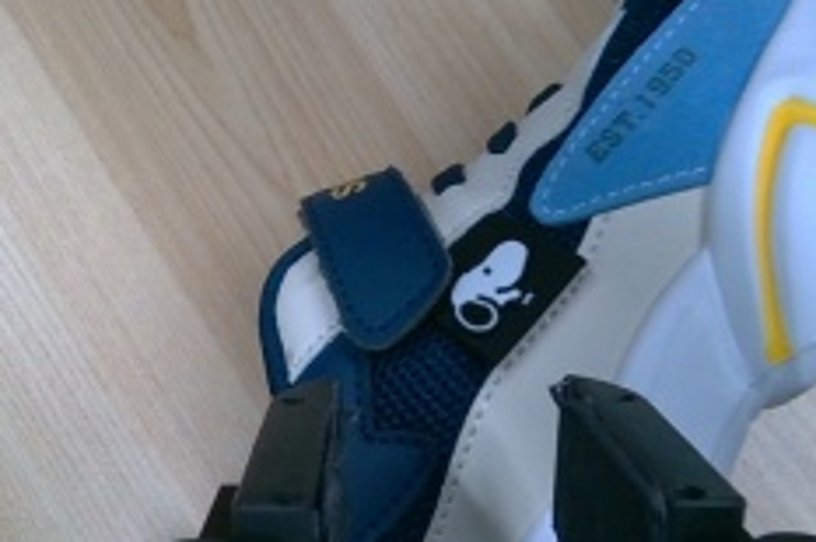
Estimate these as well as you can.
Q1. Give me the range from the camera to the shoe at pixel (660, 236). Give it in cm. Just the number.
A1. 12.4

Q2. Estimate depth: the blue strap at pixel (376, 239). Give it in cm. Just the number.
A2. 13.5

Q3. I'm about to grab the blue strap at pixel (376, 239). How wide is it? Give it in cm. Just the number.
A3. 2.0

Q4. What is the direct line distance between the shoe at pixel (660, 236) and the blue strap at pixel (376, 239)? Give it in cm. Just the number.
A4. 4.8

